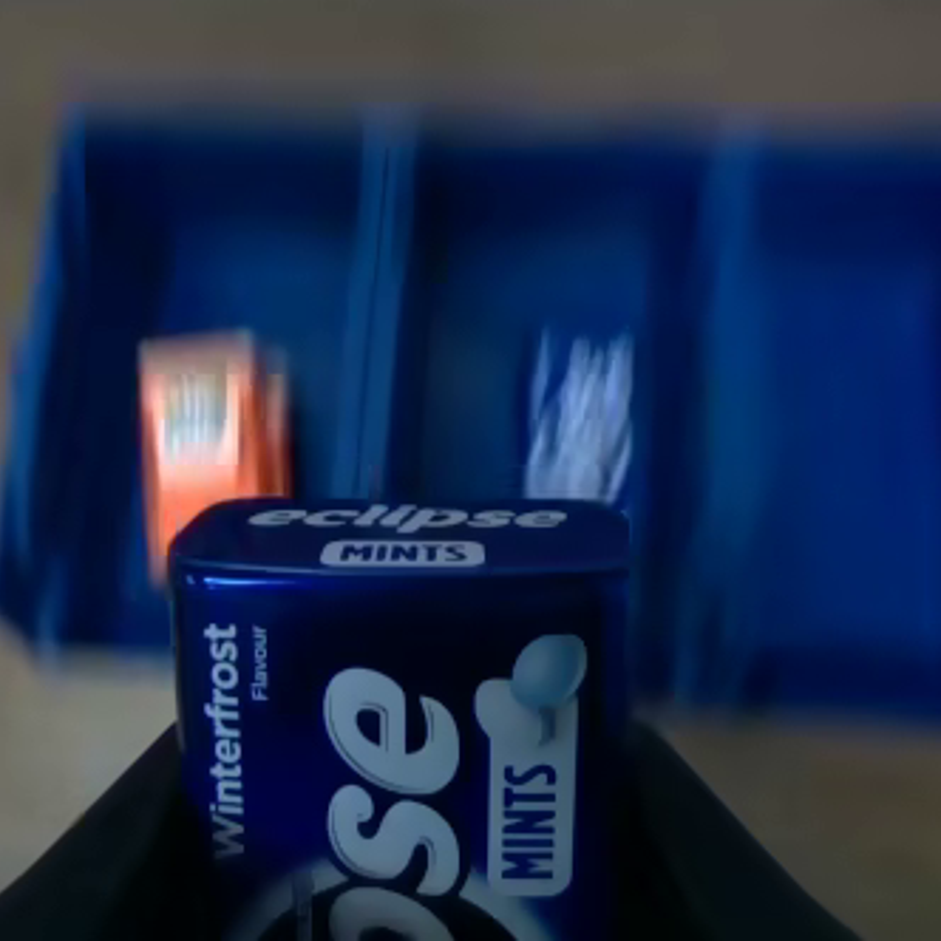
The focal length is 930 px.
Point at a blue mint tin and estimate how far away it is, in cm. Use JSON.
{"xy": [395, 692], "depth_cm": 7.0}
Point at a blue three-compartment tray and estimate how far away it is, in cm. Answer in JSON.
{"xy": [902, 432], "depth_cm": 32.9}
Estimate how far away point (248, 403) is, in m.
0.296
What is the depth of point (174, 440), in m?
0.294
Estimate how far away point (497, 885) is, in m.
0.071
